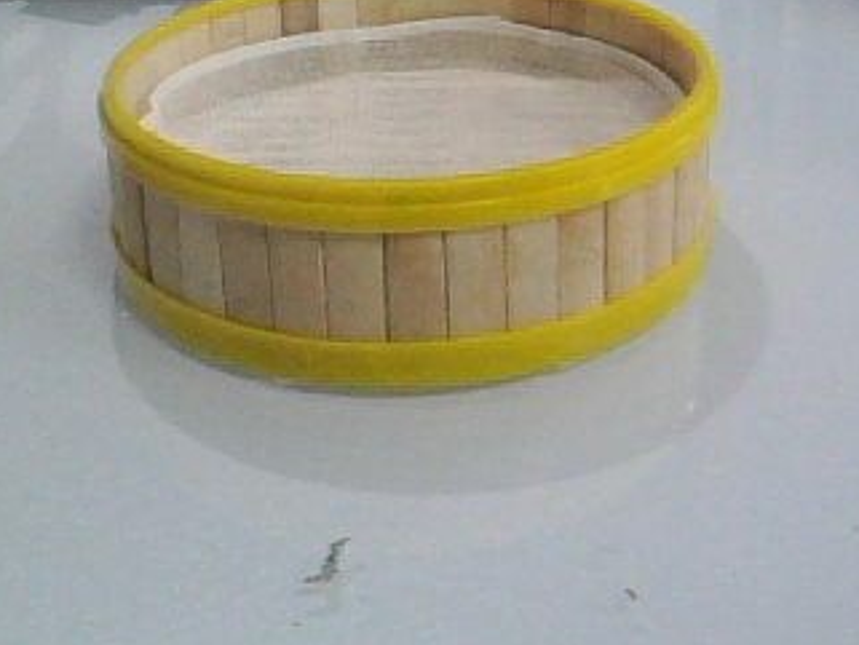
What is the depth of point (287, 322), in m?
0.40
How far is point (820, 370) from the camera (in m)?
0.41
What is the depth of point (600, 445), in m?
0.38
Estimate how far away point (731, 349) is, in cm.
42.7
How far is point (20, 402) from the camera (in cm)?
40.3
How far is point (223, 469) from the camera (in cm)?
37.3
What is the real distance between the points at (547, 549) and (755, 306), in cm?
14.2
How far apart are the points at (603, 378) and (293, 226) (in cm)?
10.9
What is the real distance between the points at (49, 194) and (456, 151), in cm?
17.1
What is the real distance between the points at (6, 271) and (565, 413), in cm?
21.7
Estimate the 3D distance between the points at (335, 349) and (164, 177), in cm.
7.5
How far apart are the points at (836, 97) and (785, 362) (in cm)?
23.6
